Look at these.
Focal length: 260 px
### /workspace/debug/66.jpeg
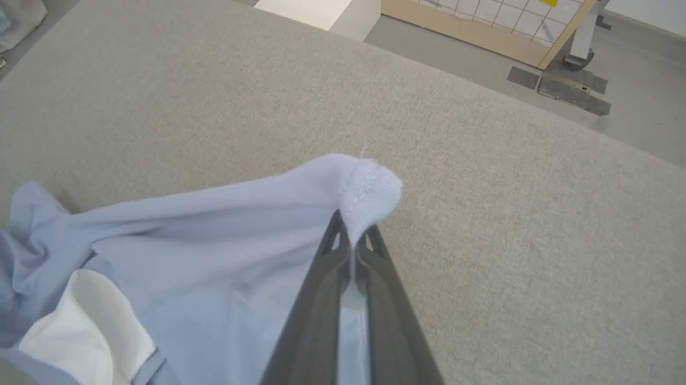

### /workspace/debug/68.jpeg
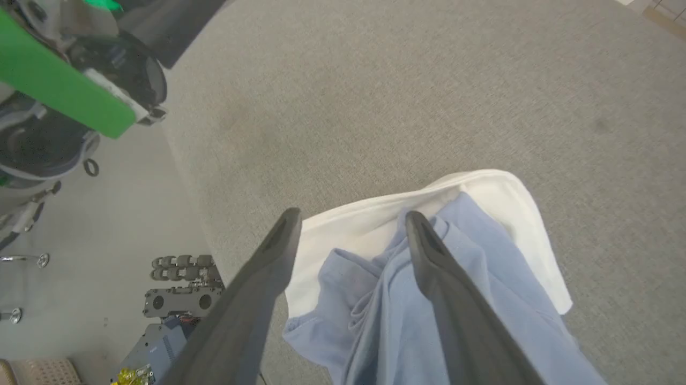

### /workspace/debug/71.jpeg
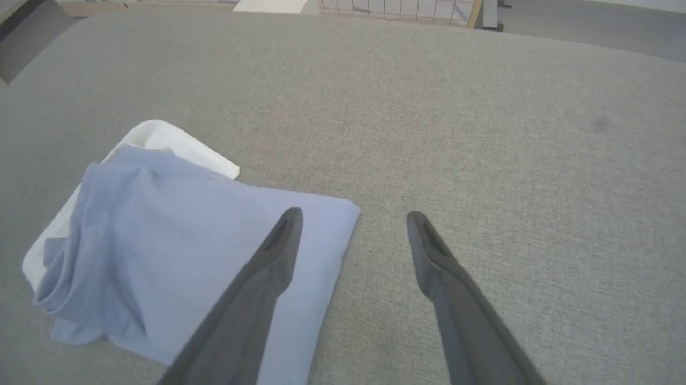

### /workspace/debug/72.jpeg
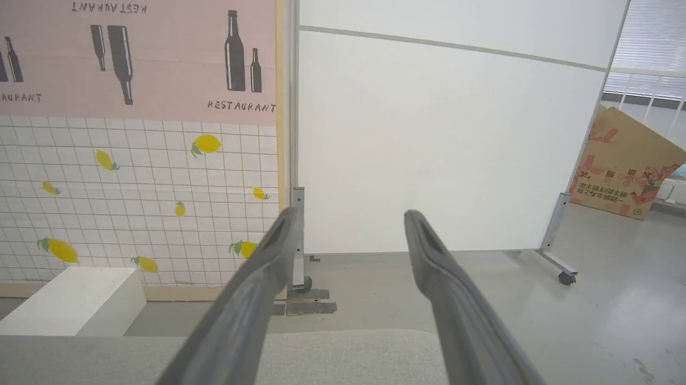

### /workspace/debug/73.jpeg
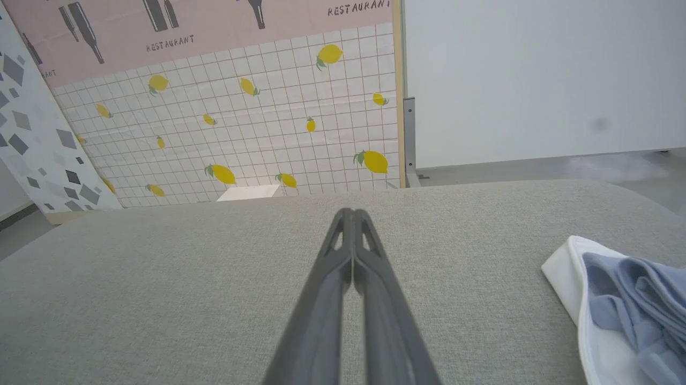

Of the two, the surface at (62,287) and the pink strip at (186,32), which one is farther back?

pink strip at (186,32)

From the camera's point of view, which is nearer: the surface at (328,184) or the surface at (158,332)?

surface at (158,332)

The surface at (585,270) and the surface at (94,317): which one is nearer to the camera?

surface at (585,270)

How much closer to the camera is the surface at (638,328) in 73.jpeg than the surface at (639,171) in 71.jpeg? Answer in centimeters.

4.1

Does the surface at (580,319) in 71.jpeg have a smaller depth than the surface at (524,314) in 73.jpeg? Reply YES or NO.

YES

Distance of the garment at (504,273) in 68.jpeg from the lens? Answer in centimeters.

16.8

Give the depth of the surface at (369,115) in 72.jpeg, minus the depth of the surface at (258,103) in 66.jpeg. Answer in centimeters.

66.6

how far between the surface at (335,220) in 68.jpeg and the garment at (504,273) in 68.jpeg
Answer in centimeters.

12.4

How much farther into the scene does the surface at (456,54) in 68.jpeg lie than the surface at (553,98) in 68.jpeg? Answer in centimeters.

3.5

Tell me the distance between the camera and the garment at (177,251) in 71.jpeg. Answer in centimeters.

19.7

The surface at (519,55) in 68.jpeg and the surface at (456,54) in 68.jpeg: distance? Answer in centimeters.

5.6

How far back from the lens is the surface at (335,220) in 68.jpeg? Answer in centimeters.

22.1

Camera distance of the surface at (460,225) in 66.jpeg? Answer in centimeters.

21.3

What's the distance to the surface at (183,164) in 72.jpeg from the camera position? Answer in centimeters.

74.8

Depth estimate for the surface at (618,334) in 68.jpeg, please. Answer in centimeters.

16.3

